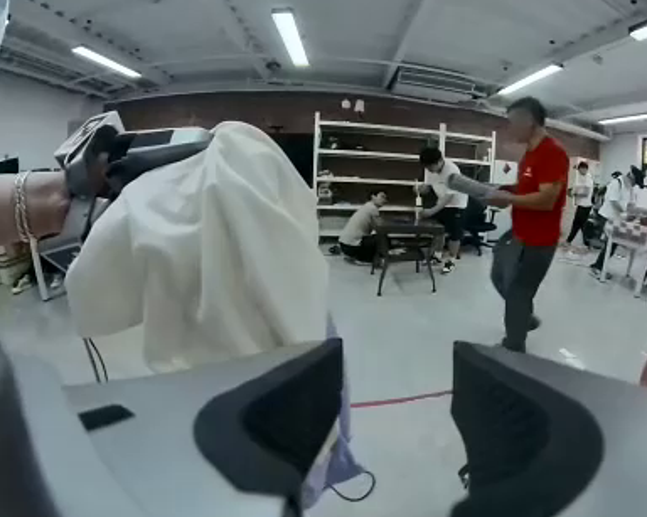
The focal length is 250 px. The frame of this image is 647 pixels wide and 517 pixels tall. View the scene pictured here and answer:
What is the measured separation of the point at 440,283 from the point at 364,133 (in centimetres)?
284.3

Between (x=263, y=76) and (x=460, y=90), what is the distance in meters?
3.312

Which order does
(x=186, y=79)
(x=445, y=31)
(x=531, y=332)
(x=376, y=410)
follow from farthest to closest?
(x=186, y=79) → (x=445, y=31) → (x=531, y=332) → (x=376, y=410)

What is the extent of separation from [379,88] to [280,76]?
1.769 m

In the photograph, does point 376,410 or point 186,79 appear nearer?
point 376,410

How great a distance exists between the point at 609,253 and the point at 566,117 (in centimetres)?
320.5

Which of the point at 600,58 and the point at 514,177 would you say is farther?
the point at 514,177

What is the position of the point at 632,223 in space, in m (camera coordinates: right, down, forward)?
(3.181, -0.230, 1.409)

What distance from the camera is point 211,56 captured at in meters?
3.112

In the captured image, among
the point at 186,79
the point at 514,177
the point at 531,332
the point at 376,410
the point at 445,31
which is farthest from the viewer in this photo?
the point at 186,79

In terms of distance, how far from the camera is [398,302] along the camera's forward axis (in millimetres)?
2219

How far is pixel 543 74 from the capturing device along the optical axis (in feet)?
5.736

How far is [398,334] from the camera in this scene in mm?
1785

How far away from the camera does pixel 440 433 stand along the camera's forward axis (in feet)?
3.302

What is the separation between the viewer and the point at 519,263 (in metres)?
1.102

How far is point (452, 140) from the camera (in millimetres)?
3791

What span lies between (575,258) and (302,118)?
5.102m

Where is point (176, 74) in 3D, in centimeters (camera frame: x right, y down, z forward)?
(-289.8, -312.0, 385.8)

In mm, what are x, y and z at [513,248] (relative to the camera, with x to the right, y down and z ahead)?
(1037, -26, 1158)

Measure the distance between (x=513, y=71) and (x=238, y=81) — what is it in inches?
181.72

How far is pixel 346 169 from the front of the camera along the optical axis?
13.523 ft

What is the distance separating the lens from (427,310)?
6.667 feet

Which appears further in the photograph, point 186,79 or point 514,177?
point 186,79
